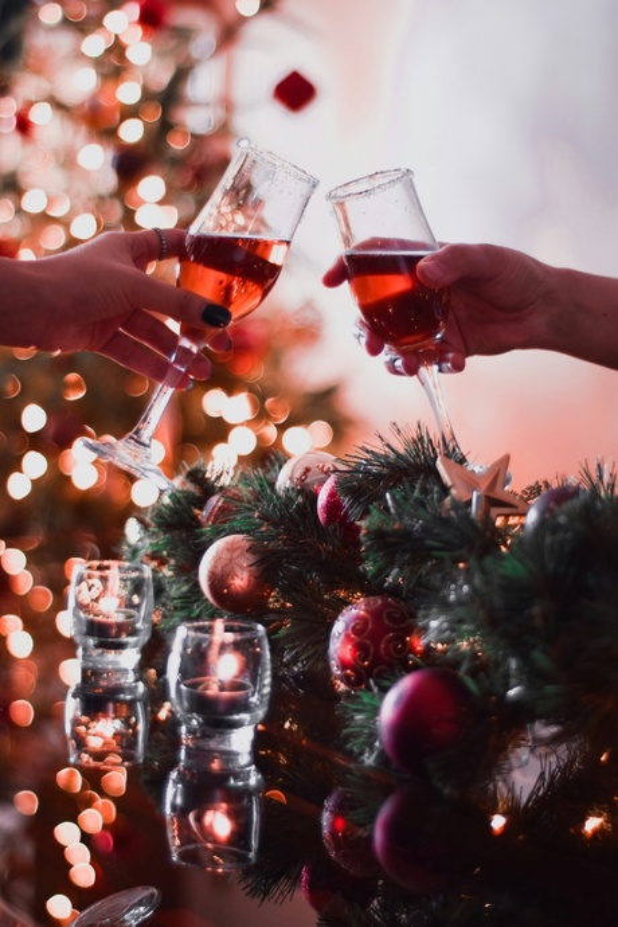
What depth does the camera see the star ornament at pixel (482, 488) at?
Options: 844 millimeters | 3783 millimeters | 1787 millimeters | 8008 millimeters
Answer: 844 millimeters
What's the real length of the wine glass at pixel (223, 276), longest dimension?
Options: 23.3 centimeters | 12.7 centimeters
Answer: 23.3 centimeters
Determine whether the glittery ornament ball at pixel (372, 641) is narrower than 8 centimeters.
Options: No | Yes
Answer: Yes
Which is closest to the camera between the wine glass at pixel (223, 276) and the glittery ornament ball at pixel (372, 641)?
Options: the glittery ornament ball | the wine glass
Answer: the glittery ornament ball
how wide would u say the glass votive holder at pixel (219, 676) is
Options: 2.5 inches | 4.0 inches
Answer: 2.5 inches
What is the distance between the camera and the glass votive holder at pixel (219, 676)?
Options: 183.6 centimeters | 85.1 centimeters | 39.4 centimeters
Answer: 85.1 centimeters
